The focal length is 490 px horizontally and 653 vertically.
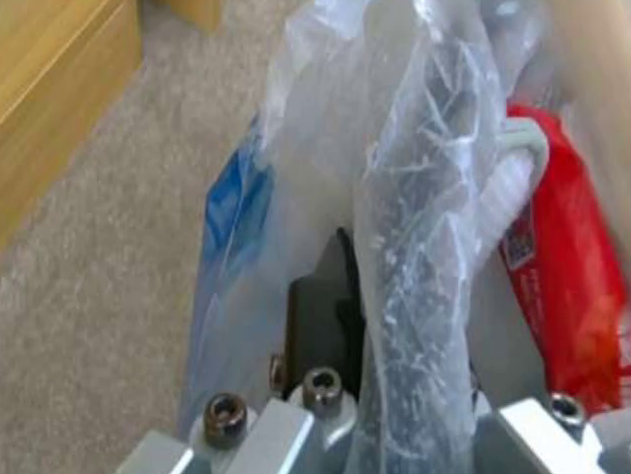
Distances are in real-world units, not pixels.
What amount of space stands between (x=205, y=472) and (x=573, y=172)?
5.15 inches

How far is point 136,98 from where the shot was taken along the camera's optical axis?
546 mm

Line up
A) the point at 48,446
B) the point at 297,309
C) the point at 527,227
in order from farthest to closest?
the point at 48,446, the point at 527,227, the point at 297,309

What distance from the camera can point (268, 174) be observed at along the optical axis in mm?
154

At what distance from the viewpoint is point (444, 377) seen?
0.294ft

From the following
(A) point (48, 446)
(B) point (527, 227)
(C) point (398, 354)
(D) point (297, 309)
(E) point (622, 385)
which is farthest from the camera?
(A) point (48, 446)

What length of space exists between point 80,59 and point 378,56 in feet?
1.432

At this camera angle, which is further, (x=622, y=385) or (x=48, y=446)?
(x=48, y=446)

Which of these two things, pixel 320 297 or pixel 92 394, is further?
pixel 92 394

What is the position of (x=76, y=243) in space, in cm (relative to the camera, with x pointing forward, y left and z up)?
(45.9, 22.6, -0.5)

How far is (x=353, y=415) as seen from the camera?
0.318 ft

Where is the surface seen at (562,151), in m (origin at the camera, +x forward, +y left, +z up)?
(0.154, -0.077, 0.020)

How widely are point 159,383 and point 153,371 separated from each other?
10 millimetres

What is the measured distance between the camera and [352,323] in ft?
0.371

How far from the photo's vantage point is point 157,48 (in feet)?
1.918

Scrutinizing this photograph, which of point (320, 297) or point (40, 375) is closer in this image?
point (320, 297)

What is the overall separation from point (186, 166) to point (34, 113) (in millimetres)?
145

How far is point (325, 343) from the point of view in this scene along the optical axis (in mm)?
111

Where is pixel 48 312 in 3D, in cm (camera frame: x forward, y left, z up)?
(42.6, 23.5, -5.0)

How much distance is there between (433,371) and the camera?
9.0 centimetres

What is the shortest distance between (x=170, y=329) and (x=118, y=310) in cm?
4.8

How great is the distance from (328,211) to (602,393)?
0.093 metres

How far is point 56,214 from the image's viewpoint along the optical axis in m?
0.468
